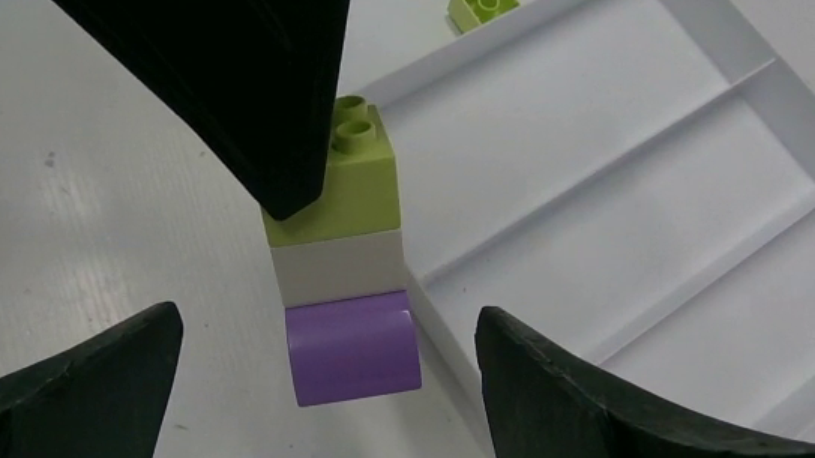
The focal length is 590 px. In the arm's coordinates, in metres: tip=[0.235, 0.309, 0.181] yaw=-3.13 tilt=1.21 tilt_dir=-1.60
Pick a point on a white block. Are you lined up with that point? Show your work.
White block: pixel (338, 266)
Where the gripper would land if lowered vertically: (325, 317)
Gap right in the picture ~ 0.003 m
Gap up in the picture ~ 0.011 m
Picture right, in the arm's axes = (cos(yaw), sin(yaw)) = (cos(-3.13), sin(-3.13)) = (-1.000, -0.012)
Picture up, in the arm's axes = (-sin(yaw), cos(yaw)) = (0.012, -1.000)
Move = gap right * picture right + gap up * picture up = 0.003 * (-1.000, -0.012) + 0.011 * (0.012, -1.000) = (-0.003, -0.011) m
Goal = tip + move = (0.235, 0.309) + (-0.003, -0.011) = (0.232, 0.298) m
Distance to move = sqrt((-0.003)**2 + (-0.011)**2) = 0.011 m
Lined up (within 0.02 m)? 0.011 < 0.02, so yes
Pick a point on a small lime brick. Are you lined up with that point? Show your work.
Small lime brick: pixel (485, 2)
Where the gripper would land if lowered vertically: (325, 317)
Gap right in the picture ~ 0.102 m
Gap up in the picture ~ 0.228 m
Picture right, in the arm's axes = (cos(yaw), sin(yaw)) = (cos(-3.13), sin(-3.13)) = (-1.000, -0.012)
Picture up, in the arm's axes = (-sin(yaw), cos(yaw)) = (0.012, -1.000)
Move = gap right * picture right + gap up * picture up = 0.102 * (-1.000, -0.012) + 0.228 * (0.012, -1.000) = (-0.099, -0.229) m
Goal = tip + move = (0.235, 0.309) + (-0.099, -0.229) = (0.136, 0.080) m
Distance to move = sqrt((-0.099)**2 + (-0.229)**2) = 0.249 m
Lined up (within 0.02 m)? 0.249 >= 0.02, so no
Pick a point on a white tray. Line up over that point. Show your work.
White tray: pixel (635, 83)
Where the gripper would land if lowered vertically: (325, 317)
Gap right in the picture ~ 0.199 m
Gap up in the picture ~ 0.186 m
Picture right, in the arm's axes = (cos(yaw), sin(yaw)) = (cos(-3.13), sin(-3.13)) = (-1.000, -0.012)
Picture up, in the arm's axes = (-sin(yaw), cos(yaw)) = (0.012, -1.000)
Move = gap right * picture right + gap up * picture up = 0.199 * (-1.000, -0.012) + 0.186 * (0.012, -1.000) = (-0.197, -0.188) m
Goal = tip + move = (0.235, 0.309) + (-0.197, -0.188) = (0.038, 0.121) m
Distance to move = sqrt((-0.197)**2 + (-0.188)**2) = 0.272 m
Lined up already (within 0.02 m)? 0.272 >= 0.02, so no
